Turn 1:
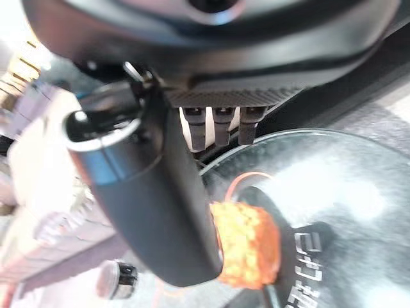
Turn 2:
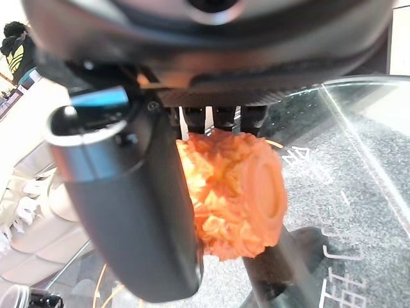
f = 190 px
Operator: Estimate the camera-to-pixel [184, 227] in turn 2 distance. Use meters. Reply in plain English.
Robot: It's about 0.069 meters away.
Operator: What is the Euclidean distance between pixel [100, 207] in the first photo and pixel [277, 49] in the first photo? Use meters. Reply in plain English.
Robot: Close to 0.068 meters.
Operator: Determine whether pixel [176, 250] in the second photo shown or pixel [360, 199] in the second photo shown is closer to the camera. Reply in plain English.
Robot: The nearer one is pixel [176, 250] in the second photo shown.
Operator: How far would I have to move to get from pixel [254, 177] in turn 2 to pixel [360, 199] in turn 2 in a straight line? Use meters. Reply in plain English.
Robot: My estimate is 0.096 meters.
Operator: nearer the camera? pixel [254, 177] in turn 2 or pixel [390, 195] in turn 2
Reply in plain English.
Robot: Pixel [254, 177] in turn 2, I think.
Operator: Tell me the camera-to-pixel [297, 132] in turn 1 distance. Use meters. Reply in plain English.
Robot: I'd say 0.302 meters.
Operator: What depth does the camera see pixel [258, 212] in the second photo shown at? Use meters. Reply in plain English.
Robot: Roughly 0.095 meters from the viewpoint.
